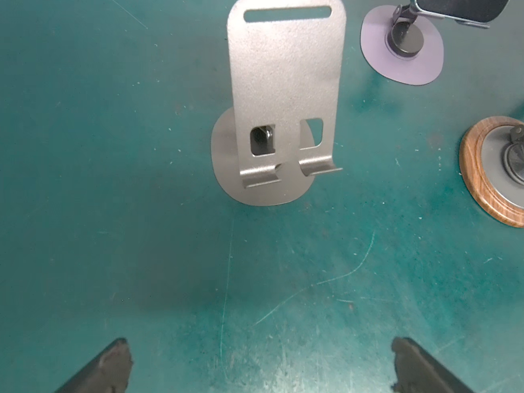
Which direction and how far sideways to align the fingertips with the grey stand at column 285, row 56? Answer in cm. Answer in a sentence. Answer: The off-center distance of the grey stand at column 285, row 56 from the gripper centerline is 1.4 cm to the right.
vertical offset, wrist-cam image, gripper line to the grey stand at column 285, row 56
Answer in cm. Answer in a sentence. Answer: In the eye-in-hand camera, the up/down gap between the gripper's aim and the grey stand at column 285, row 56 is 8.9 cm up.
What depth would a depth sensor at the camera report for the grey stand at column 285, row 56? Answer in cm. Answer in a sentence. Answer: Measured from the camera, the grey stand at column 285, row 56 is 13.0 cm away.
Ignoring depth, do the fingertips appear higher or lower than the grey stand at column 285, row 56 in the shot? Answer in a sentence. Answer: The fingertips are lower in the shot.
